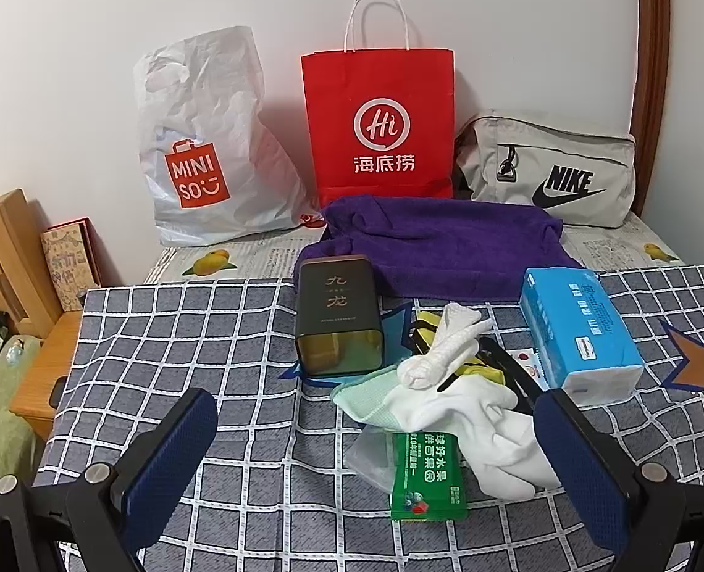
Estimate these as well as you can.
Estimate the camera's range to the blue tissue pack at pixel x=578, y=330.
A: 14.2 cm
B: 146.3 cm
C: 30.9 cm
D: 67.3 cm
C
From the pale green cloth at pixel x=365, y=392, how far is the purple towel at pixel x=445, y=250?
A: 29.6 cm
B: 9.8 cm
C: 17.0 cm
A
Okay, how far behind the green packet at pixel x=427, y=472 does the red paper bag at pixel x=380, y=120 sit?
A: 6.4 cm
B: 13.2 cm
C: 27.4 cm
C
Which is nearer to us in this shot, the white Miniso bag at pixel x=204, y=145 or the grey Nike bag at pixel x=550, y=176?
A: the grey Nike bag
B: the white Miniso bag
B
I need to know if the surface at x=280, y=538 is closer than 10 cm to the camera.
A: No
B: Yes
A
At what distance from the camera does the dark tin at pixel x=337, y=318 appear?
A: 12.4 cm
B: 34.7 cm
C: 20.8 cm
D: 7.4 cm
B
